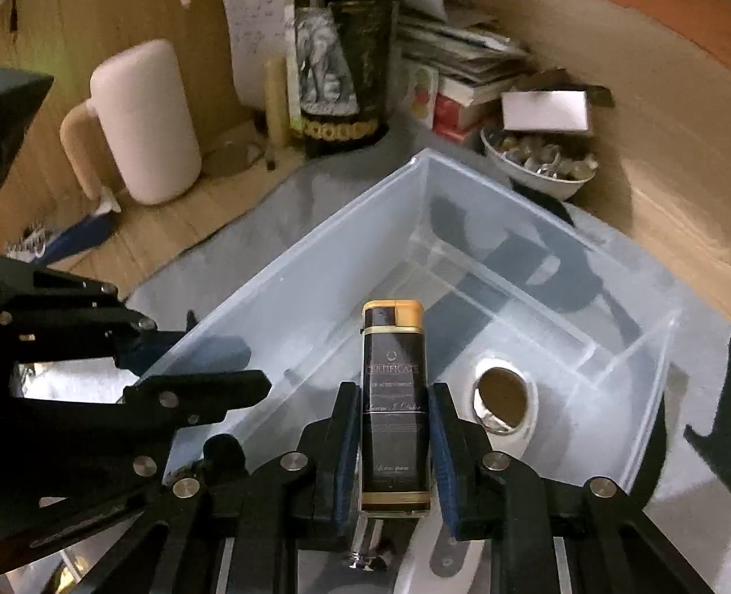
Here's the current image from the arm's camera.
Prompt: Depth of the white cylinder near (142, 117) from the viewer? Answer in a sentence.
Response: Its depth is about 22.7 cm.

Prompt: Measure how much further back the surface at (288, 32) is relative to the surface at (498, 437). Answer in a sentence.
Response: The surface at (288, 32) sits 11.3 cm further back.

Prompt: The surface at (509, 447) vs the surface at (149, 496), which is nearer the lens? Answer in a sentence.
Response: The surface at (149, 496) is nearer.

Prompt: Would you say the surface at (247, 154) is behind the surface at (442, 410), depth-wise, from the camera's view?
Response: Yes.

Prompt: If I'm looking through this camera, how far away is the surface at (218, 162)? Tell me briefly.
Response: About 34.0 cm.

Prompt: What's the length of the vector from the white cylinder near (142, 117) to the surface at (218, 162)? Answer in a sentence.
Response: My estimate is 11.7 cm.

